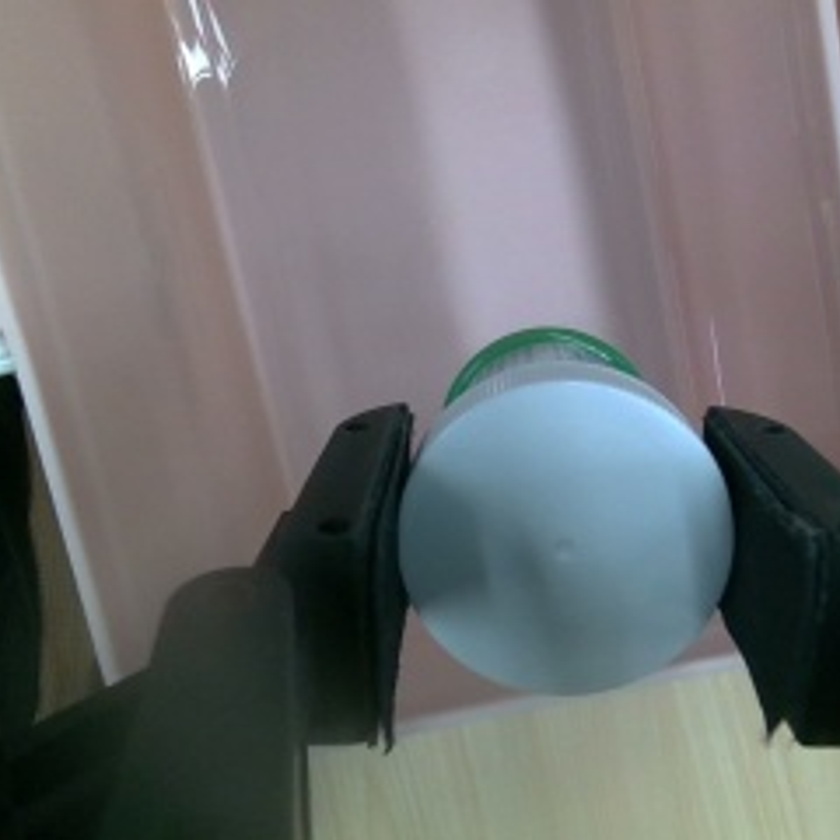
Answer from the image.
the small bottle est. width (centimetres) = 4
